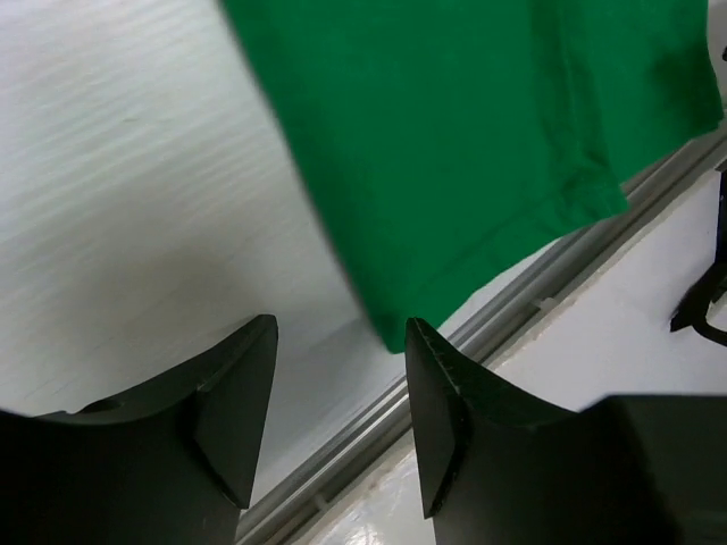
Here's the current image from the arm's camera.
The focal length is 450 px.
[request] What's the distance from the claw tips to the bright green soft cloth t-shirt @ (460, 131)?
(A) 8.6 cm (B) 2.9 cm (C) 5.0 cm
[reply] A
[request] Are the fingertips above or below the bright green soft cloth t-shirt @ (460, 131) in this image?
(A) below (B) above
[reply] A
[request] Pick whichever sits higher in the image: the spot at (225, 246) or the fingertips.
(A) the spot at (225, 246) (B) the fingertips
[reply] A
